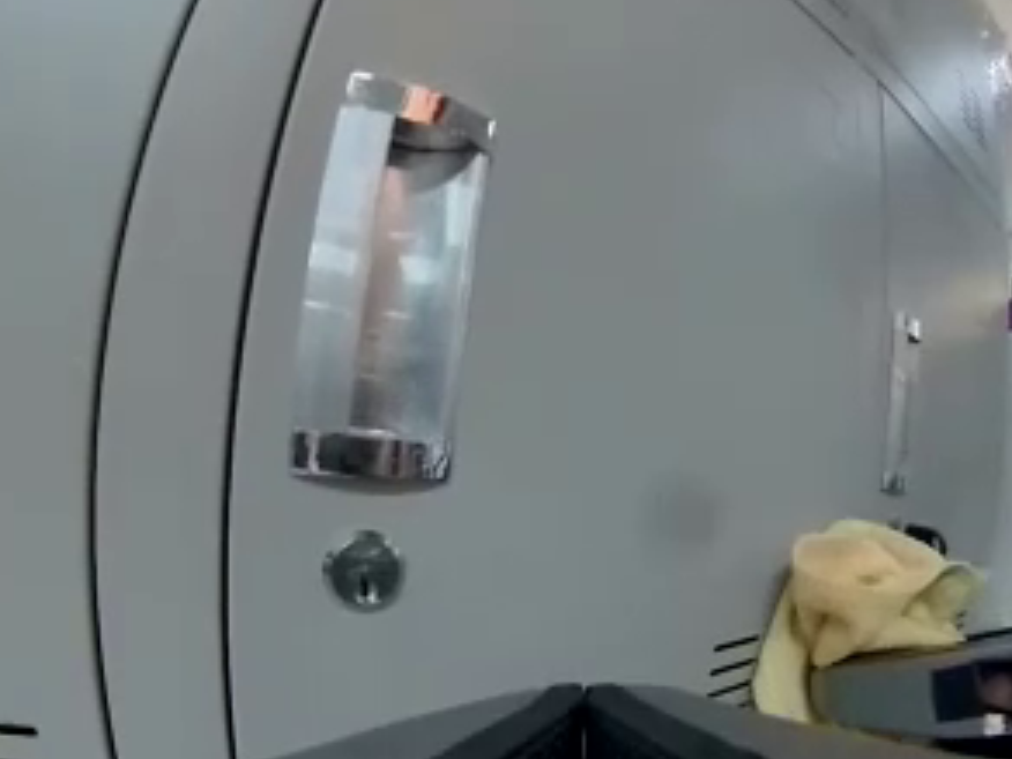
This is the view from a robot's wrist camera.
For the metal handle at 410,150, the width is four centimetres.
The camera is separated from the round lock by thirteen centimetres.
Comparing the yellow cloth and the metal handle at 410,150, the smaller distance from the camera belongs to the metal handle.
